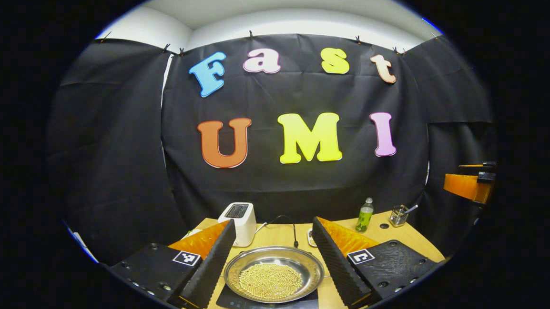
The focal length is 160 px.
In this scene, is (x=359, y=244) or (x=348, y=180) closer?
(x=359, y=244)

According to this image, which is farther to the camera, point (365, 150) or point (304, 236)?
point (365, 150)

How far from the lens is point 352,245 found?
8.0 cm

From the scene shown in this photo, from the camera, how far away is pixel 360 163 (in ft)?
2.503

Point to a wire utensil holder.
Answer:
[398, 215]

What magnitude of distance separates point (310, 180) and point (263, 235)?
15.96 inches

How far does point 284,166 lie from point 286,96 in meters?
0.437

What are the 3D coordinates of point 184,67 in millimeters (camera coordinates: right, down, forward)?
(-673, -736, 801)

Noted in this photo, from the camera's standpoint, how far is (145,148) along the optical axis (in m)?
0.646

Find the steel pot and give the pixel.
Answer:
(272,272)

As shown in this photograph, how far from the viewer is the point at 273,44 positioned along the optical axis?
2.503ft

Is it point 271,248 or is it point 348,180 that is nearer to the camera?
point 271,248

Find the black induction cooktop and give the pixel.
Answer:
(267, 307)

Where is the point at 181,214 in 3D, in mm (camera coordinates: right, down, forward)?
(-622, 446, 800)

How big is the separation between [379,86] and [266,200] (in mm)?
1049

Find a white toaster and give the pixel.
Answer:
[239,223]

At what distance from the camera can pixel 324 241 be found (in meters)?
0.102

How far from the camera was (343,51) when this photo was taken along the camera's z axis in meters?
0.733

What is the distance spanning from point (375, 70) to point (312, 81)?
49.2 centimetres

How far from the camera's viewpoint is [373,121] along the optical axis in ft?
2.413

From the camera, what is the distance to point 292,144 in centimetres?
79.6
